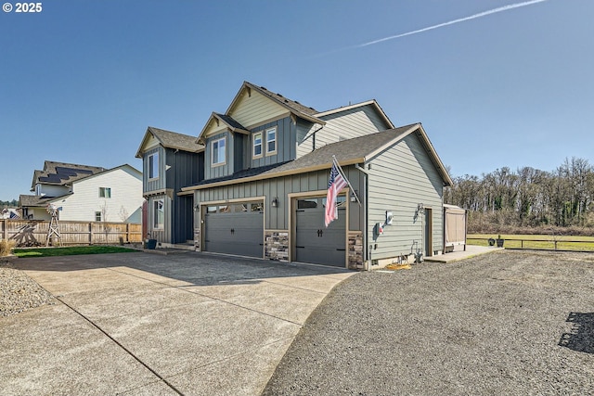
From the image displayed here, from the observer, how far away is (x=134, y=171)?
102 ft

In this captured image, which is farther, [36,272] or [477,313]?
[36,272]

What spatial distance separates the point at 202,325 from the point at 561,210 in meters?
40.3

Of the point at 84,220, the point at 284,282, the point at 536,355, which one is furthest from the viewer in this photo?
the point at 84,220

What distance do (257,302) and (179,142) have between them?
14.7 meters

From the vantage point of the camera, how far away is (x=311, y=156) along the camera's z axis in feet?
38.3

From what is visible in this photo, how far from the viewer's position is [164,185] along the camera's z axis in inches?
664

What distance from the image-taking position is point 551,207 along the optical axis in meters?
32.9

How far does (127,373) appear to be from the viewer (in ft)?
9.46

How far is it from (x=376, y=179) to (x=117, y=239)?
2007cm

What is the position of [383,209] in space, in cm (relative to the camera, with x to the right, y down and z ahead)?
(277, 35, 981)

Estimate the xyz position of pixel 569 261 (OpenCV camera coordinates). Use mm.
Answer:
(9967, 2343, 11266)

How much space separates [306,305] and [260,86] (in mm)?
11481

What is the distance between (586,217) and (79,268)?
37.6 metres

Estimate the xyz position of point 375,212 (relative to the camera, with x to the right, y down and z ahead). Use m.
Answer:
(2.39, 0.45, 9.39)

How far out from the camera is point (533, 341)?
374 cm

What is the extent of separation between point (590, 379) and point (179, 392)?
3.66 m

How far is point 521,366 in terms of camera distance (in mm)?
3074

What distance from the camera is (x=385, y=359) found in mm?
3221

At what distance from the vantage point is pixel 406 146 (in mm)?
11273

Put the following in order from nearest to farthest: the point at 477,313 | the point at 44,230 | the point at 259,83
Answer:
the point at 477,313 → the point at 259,83 → the point at 44,230

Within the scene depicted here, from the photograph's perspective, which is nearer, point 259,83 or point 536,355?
point 536,355

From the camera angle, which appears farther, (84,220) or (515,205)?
(515,205)
